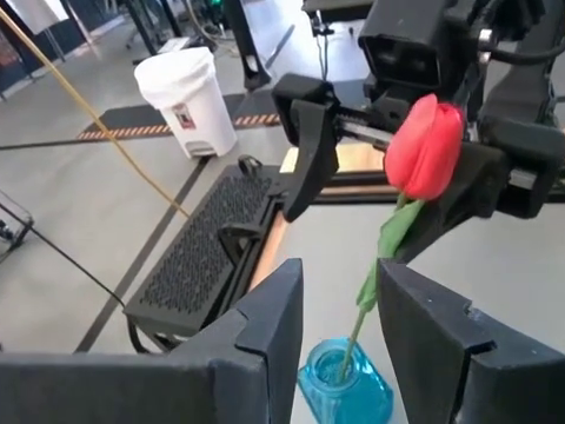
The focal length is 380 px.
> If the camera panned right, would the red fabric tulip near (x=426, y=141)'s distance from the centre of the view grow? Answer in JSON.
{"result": "no"}
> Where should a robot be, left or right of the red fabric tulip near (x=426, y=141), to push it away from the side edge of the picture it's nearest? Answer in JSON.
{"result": "right"}
